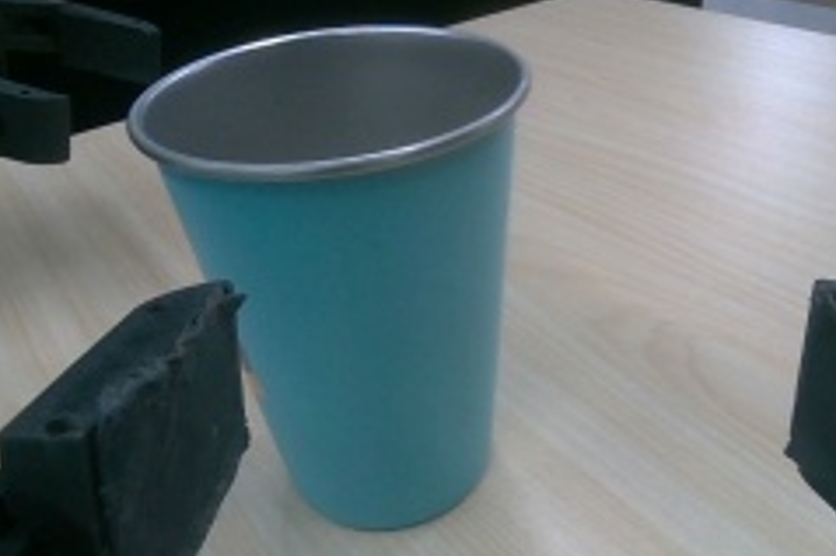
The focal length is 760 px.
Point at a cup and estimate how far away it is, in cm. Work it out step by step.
Location: (323, 138)
Edge pixels: (297, 37), (489, 445)
Size in the image = √((489 − 297)² + (445 − 37)²) = 451 px
Actual size ≈ 11.9 cm
Distance from the camera = focal length × actual size ÷ size in the image = 760 × 11.9 ÷ 451 = 20.1 cm
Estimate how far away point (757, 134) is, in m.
0.389
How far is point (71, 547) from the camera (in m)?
0.064
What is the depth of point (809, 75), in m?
0.454
